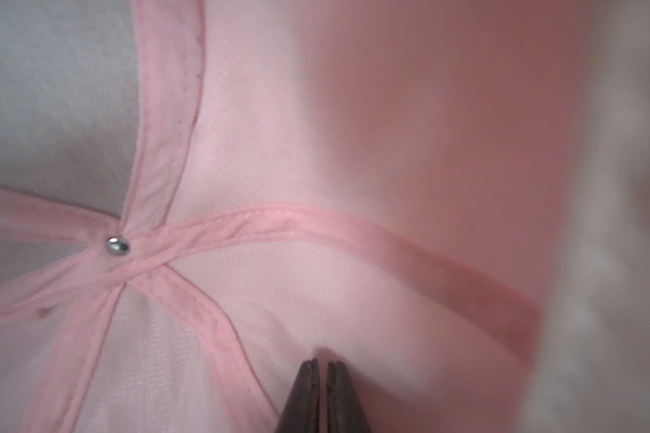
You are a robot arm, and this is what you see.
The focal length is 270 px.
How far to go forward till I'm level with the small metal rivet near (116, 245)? 0.022 m.
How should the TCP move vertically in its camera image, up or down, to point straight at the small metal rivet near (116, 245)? Up.
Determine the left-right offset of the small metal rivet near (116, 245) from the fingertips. Left: 0.078 m.
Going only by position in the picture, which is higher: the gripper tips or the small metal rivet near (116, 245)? The small metal rivet near (116, 245).
